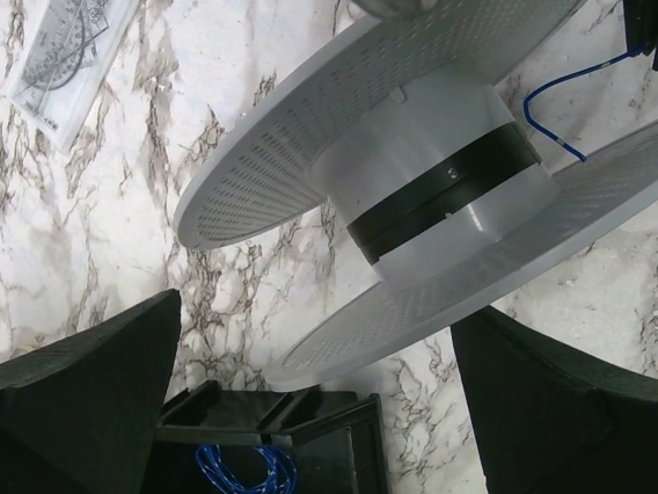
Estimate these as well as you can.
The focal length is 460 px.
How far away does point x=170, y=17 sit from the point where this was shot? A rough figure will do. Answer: It's roughly 34 cm from the lens.
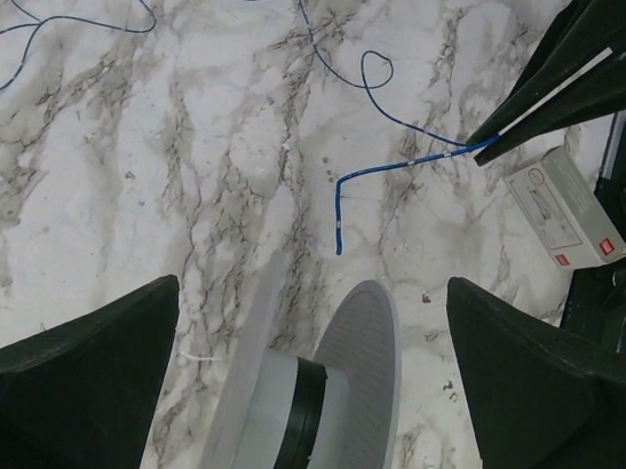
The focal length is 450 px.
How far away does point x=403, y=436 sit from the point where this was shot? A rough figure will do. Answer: It's roughly 38 cm from the lens.
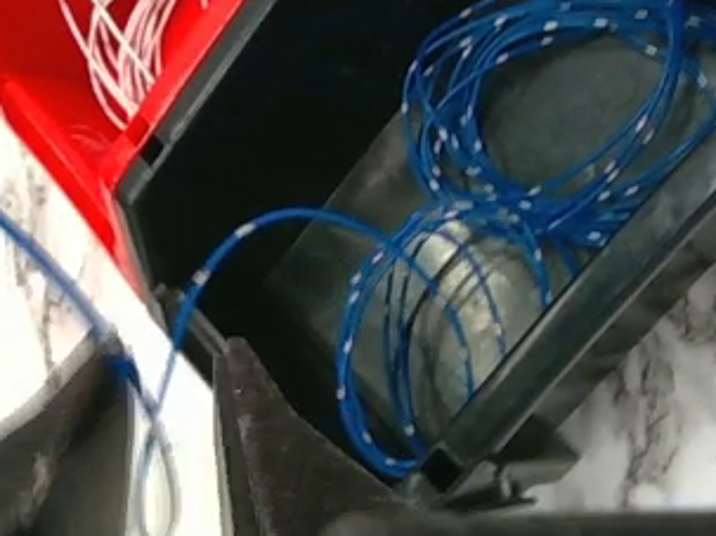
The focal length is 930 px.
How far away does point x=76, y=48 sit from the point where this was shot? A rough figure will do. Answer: It's roughly 34 cm from the lens.
